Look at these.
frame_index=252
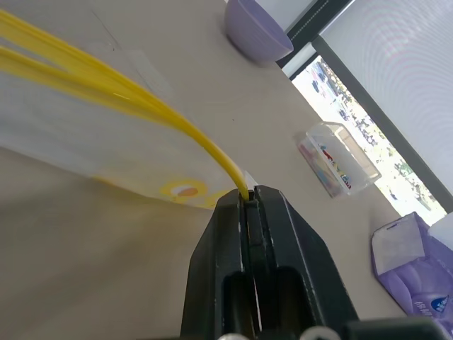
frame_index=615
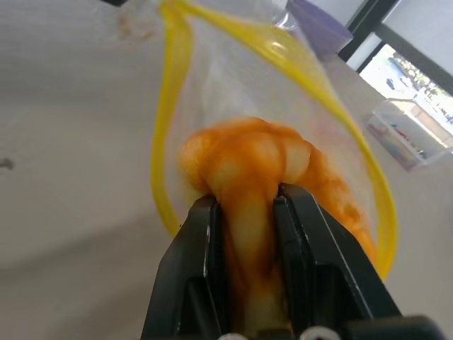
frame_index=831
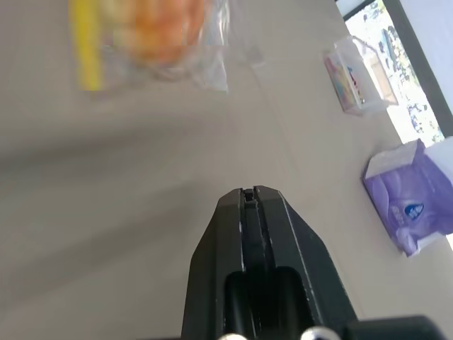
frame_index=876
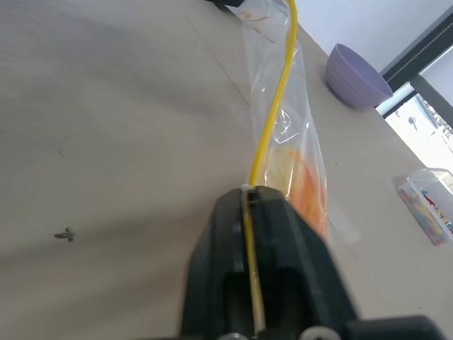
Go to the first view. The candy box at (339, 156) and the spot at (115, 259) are 344 mm apart.
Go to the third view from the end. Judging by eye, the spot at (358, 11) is 697 mm from the camera.
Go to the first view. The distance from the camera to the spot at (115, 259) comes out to 123 mm.
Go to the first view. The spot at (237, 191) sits 90 mm from the camera.
